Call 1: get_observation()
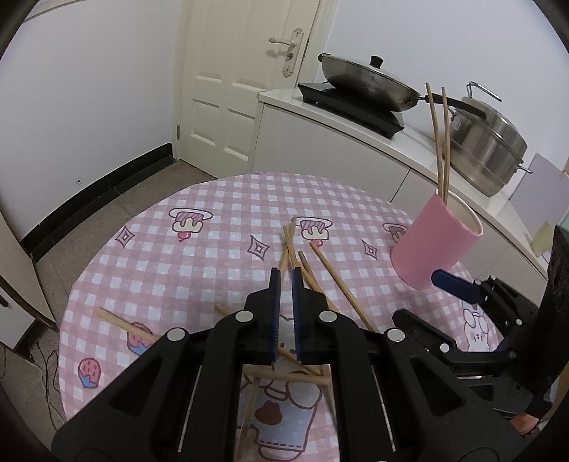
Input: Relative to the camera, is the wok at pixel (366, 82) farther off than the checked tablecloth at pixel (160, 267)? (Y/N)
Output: Y
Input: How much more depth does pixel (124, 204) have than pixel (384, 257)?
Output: 80.1 centimeters
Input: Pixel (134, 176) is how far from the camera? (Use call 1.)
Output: 125.4 centimeters
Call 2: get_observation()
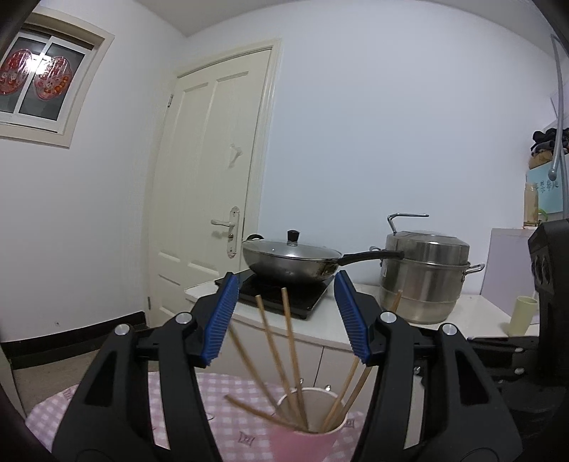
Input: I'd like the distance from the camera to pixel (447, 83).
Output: 69.7 centimeters
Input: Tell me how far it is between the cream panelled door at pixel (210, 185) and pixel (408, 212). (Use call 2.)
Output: 97.3 centimeters
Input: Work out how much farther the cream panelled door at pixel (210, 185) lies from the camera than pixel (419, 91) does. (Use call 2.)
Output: 37.5 centimeters
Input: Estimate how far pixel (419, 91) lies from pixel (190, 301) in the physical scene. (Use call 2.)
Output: 122.6 centimeters
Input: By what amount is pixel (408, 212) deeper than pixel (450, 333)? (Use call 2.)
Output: 72.4 centimeters
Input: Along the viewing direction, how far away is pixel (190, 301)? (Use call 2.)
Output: 54.4 centimeters
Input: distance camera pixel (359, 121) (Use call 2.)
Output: 86.1 centimeters
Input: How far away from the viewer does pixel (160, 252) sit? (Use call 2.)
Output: 128.2 centimeters
